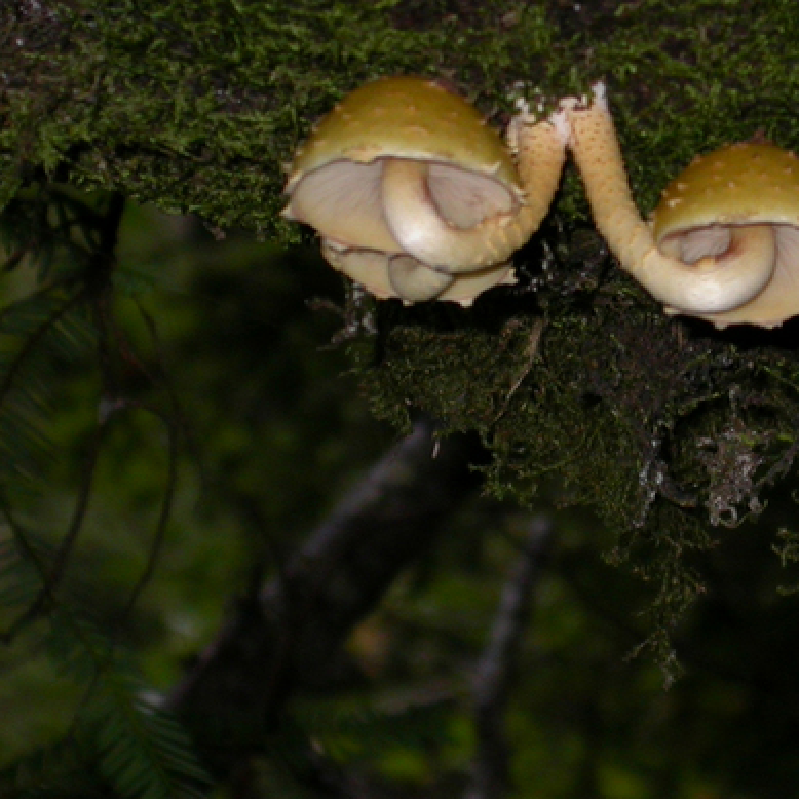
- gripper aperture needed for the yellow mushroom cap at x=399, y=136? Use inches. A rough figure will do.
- About 2 inches.
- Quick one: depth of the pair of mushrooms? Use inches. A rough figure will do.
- Depth: 14 inches.
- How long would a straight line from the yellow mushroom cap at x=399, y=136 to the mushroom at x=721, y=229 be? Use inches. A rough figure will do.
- Close to 4 inches.
